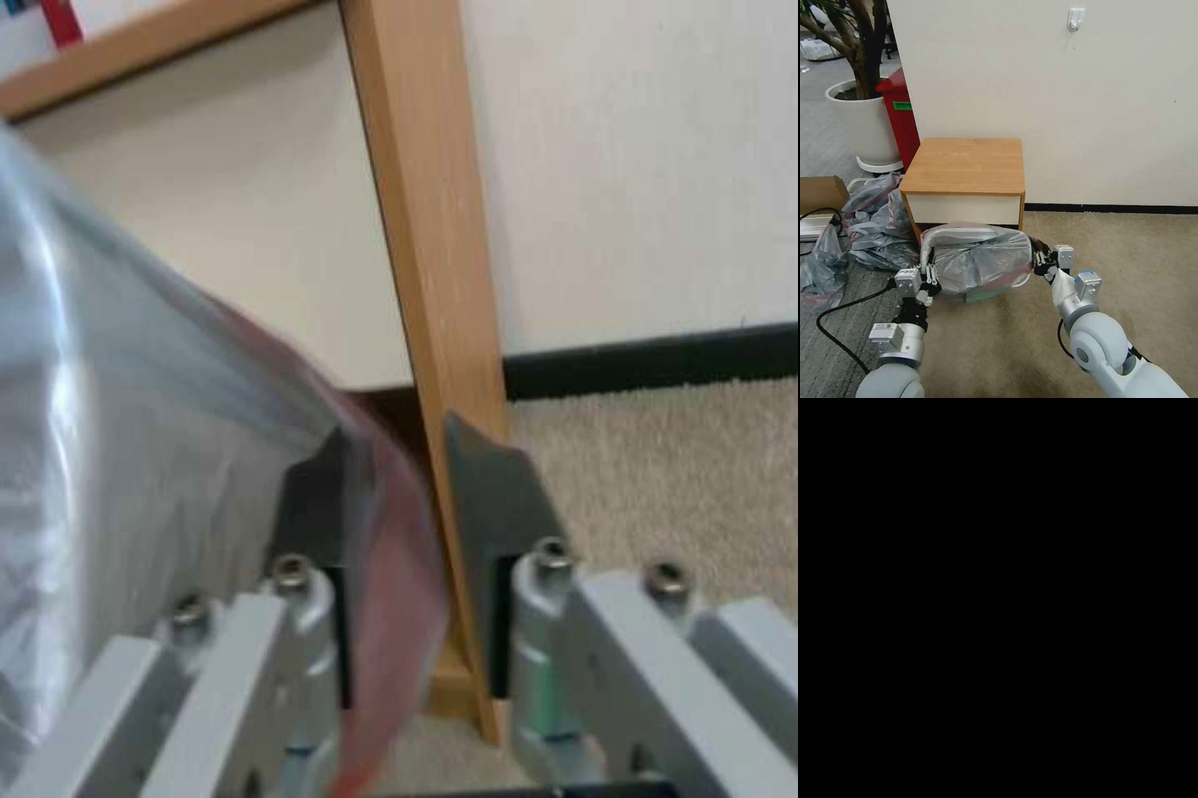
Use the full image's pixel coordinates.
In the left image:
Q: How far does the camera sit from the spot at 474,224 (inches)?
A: 18.9
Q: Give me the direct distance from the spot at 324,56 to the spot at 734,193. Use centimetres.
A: 48.4
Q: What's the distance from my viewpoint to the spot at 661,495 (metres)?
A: 0.555
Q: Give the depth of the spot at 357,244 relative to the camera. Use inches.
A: 10.1
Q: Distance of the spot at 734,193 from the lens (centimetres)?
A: 54.3
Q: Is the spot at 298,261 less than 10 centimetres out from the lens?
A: No
